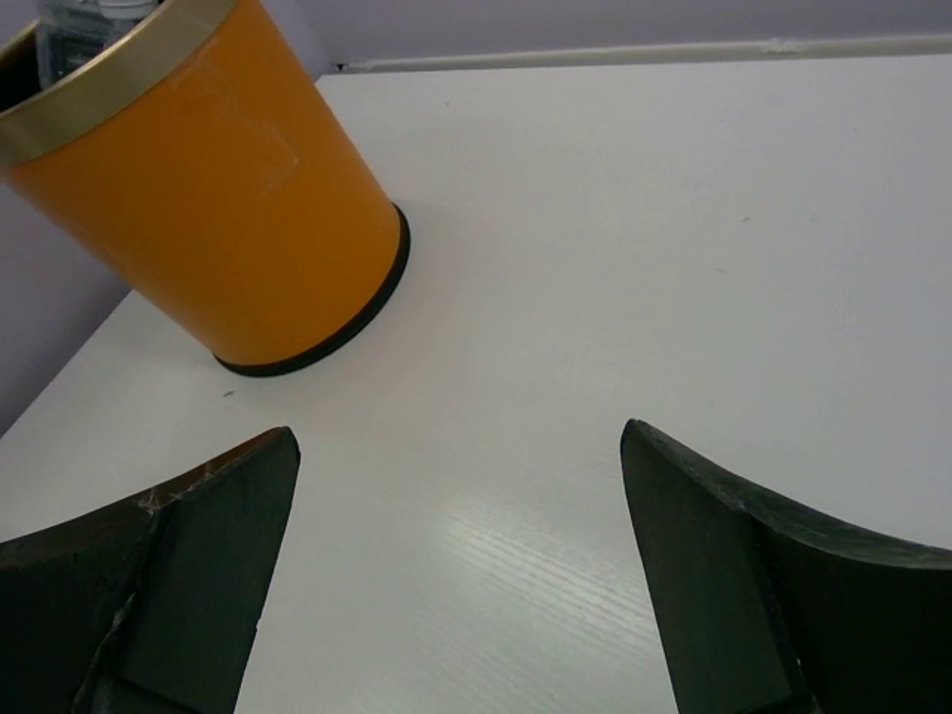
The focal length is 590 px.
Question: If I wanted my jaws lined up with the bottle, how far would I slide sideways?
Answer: Left: 9.4 inches

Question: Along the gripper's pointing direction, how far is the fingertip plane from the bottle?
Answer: 12.0 inches

